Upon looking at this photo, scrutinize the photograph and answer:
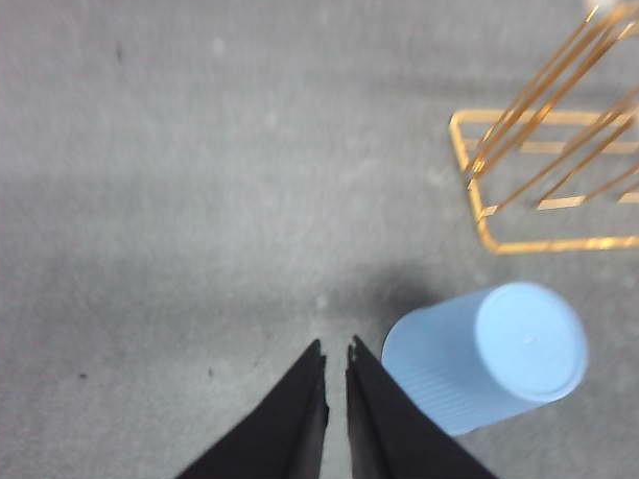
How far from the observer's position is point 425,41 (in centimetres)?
45.1

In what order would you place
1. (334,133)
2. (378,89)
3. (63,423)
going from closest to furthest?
(63,423) < (334,133) < (378,89)

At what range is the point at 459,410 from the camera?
0.839 ft

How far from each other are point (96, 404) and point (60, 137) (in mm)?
191

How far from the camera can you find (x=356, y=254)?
35.2 centimetres

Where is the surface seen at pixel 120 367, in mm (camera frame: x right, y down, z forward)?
(-122, 79, 296)

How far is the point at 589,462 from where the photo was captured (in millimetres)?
318

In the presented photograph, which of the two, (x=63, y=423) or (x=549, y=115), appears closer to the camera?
(x=63, y=423)

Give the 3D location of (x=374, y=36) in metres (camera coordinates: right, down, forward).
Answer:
(0.051, -0.190, 0.443)

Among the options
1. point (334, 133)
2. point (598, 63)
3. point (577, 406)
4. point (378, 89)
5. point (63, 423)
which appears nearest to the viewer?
point (63, 423)

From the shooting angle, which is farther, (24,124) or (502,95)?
(502,95)

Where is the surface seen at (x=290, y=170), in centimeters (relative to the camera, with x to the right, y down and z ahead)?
(-2.2, -5.4, 37.1)

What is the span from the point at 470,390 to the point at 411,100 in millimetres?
272

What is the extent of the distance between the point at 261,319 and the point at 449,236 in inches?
6.32

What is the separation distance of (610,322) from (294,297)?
0.246 m

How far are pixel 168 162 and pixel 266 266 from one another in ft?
0.356

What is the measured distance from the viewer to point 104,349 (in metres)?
0.299

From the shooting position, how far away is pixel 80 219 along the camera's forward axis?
0.329m

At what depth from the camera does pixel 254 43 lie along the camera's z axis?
0.416 metres

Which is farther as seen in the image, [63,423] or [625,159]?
[625,159]

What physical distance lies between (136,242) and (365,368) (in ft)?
0.854

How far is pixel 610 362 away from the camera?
0.350 meters

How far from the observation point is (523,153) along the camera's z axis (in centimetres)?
41.4
